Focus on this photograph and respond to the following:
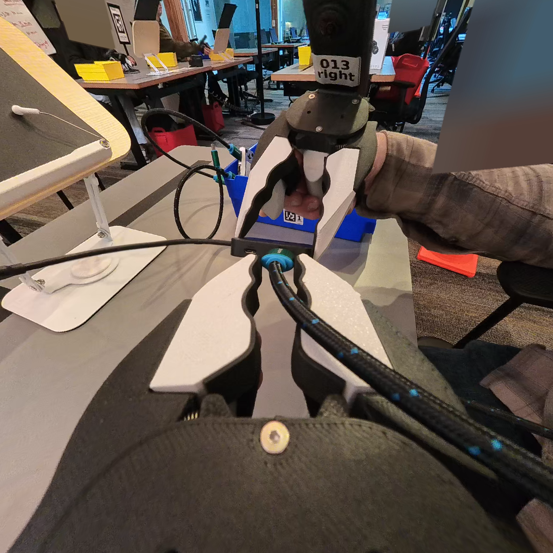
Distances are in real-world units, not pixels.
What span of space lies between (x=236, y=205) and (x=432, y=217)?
345mm

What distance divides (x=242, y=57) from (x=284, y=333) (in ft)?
14.640

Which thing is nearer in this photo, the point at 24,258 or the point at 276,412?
the point at 276,412

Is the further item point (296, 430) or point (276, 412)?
point (276, 412)

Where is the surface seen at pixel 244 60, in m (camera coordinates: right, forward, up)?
(-0.413, 3.042, 2.834)

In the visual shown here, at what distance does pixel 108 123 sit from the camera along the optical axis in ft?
1.221

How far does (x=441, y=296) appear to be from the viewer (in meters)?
1.209

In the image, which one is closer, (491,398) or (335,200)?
(335,200)

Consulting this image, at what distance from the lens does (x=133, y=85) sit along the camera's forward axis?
1.783m

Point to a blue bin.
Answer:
(344, 230)

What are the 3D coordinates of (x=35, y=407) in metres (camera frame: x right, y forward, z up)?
(-0.272, 0.262, -0.148)

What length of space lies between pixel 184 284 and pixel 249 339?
33.8cm

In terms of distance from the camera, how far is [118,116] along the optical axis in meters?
2.051

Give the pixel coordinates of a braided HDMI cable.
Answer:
[344,338]

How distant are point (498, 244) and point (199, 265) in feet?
1.408

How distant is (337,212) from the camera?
0.177 m

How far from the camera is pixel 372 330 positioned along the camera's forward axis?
3.11 inches

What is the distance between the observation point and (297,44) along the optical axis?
4421 millimetres

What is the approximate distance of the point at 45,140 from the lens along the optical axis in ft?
0.983
